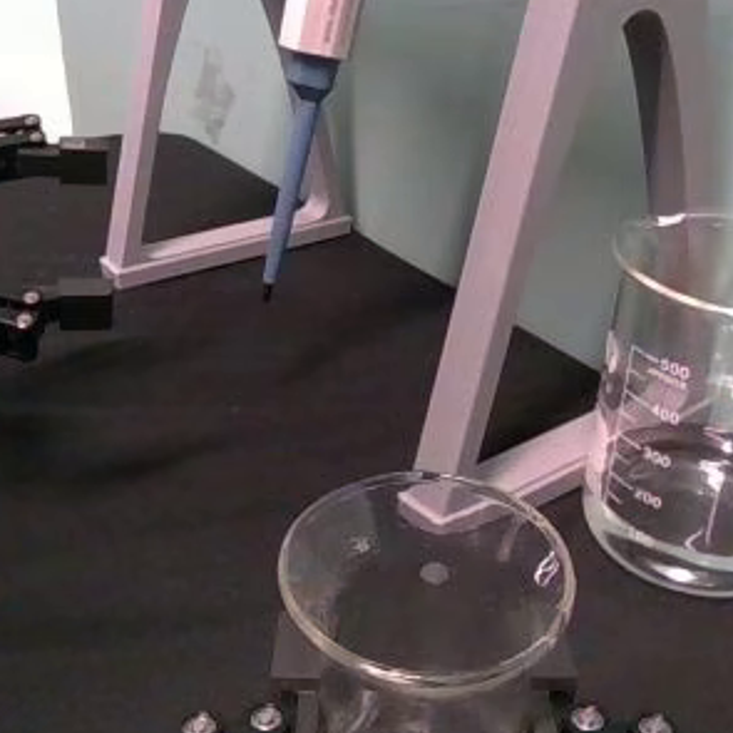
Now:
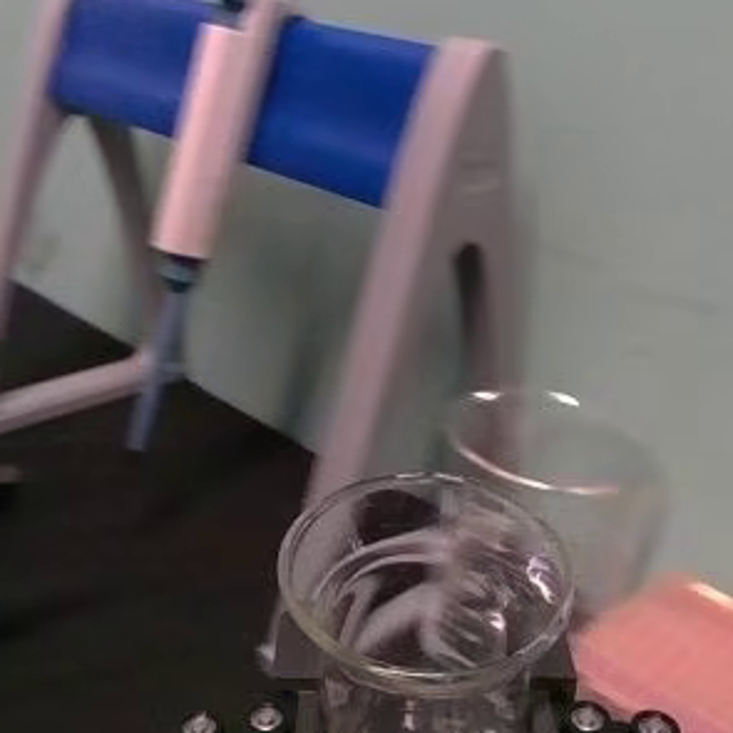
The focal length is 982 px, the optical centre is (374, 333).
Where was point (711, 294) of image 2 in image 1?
out of view
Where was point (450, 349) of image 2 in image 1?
[634, 170]
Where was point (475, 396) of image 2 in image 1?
[661, 220]
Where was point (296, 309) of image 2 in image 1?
[466, 144]
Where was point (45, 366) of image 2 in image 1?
[211, 218]
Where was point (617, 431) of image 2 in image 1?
out of view
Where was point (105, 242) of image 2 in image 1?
[274, 88]
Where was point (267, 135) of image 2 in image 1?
out of view
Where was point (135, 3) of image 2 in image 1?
out of view
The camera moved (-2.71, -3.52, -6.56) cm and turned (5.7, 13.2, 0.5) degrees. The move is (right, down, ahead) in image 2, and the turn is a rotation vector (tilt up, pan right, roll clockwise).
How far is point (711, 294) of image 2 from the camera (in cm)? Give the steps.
In image 1: out of view, so can't triangulate
Depth ~ 42.7 cm
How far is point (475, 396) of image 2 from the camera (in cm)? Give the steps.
In image 1: (661, 220)
Lens distortion: small
With the camera's turn undone = (661, 220) rotated by (-5.7, -13.2, -0.5) degrees = (425, 320)
Disparity in y = 320 - 396 = -76 px
Pixels from centre = 320 - 333 = -13 px
Depth = (focal length * move down - pixels from centre * move ahead) / disparity = (982 * (-3.52) - (-13) * (-6.56)) / (-76) = (-3456.64 - 85.28) / (-76) = -3541.92 / (-76) = 46.6 cm
